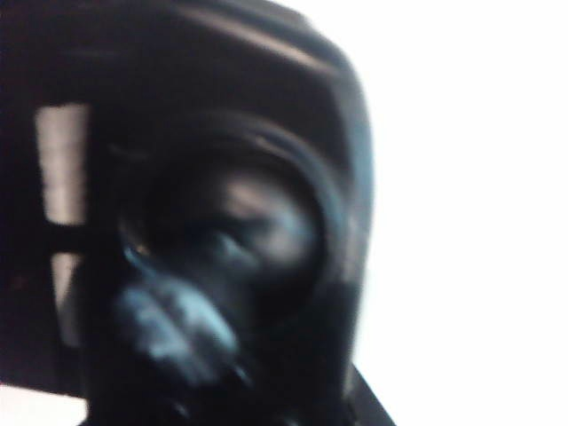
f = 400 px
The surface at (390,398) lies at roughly 11.6 centimetres from the camera.
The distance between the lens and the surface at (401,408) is 11.7 centimetres.
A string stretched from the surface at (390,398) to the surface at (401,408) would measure 0.5 centimetres.
